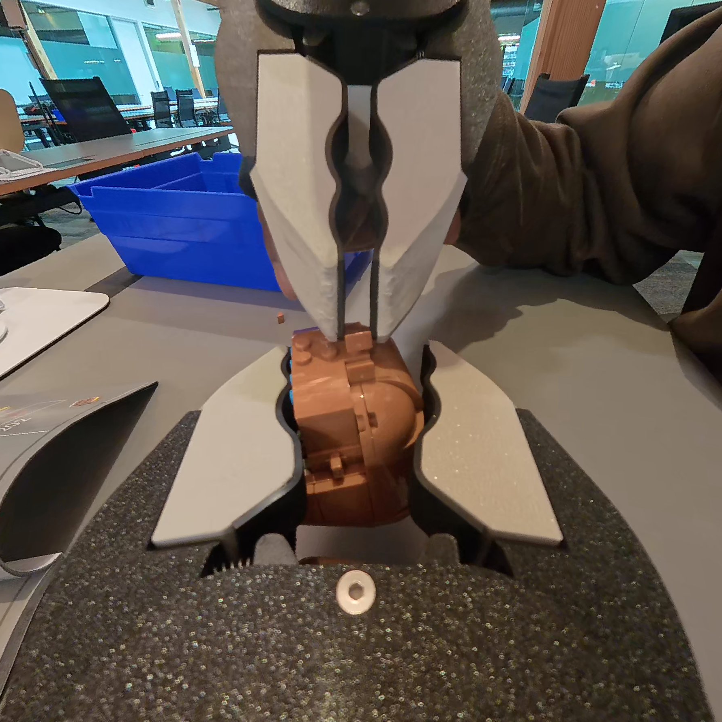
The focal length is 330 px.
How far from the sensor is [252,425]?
0.279 ft

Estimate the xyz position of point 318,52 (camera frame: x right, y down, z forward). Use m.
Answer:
(-0.014, -0.100, 0.109)

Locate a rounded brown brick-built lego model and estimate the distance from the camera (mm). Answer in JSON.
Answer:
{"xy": [351, 427], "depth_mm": 91}

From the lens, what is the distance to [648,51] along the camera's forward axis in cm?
307.6

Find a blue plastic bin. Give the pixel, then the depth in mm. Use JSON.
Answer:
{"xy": [172, 229], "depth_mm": 343}

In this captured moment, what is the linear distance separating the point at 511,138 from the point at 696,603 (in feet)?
0.921

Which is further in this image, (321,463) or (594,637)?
(321,463)

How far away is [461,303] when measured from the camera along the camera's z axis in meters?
0.339

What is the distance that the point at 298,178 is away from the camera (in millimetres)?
97

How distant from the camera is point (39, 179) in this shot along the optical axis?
4.450 ft

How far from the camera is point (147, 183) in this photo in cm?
42.3

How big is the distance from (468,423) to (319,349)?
51 millimetres

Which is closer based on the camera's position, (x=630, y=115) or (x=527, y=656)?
(x=527, y=656)

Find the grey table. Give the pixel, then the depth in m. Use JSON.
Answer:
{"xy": [560, 401], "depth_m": 0.232}

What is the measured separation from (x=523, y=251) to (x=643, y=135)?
0.348ft

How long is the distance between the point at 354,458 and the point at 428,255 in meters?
0.064

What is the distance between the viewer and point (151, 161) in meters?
2.092

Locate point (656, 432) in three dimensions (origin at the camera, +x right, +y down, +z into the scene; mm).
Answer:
(190, 46, 209)

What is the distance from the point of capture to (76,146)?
6.651ft

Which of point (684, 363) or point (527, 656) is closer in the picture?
point (527, 656)

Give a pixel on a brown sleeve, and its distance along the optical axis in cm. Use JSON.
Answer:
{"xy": [601, 170], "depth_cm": 26.8}
